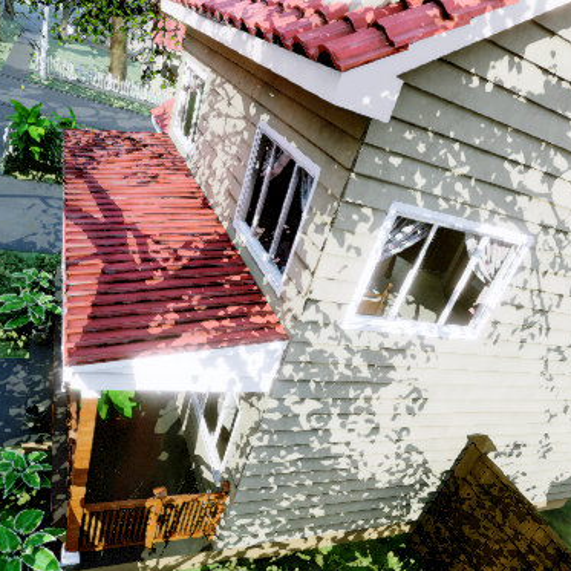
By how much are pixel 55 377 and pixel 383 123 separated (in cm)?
712

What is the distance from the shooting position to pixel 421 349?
572 cm

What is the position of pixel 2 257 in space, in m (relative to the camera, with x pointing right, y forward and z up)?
(-6.78, 12.56, 0.54)

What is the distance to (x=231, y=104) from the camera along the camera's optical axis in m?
7.58

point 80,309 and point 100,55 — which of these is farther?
point 100,55

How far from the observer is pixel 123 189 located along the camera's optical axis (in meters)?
8.24

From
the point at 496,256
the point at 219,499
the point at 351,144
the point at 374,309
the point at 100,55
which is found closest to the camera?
the point at 351,144

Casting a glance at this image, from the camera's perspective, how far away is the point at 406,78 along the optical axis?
4.08m

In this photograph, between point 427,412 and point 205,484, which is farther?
point 205,484

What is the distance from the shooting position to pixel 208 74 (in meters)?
8.87

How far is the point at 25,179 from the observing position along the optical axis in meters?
17.5

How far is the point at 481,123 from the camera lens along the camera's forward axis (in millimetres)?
4520

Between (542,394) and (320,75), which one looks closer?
(320,75)

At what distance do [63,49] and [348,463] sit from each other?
48.8 metres

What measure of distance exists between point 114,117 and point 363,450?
29.0 m

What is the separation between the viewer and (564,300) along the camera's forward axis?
6.19m

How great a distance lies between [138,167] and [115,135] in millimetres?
2140

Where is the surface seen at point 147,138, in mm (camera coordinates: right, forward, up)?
(-2811, 10969, 2943)

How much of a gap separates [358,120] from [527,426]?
5.90m

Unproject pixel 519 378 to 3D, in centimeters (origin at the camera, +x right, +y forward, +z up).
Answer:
(340, 675, -137)

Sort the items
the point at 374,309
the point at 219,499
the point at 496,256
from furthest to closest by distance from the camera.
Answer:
the point at 374,309, the point at 219,499, the point at 496,256

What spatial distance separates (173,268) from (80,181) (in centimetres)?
321

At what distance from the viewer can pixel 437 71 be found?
13.6 ft
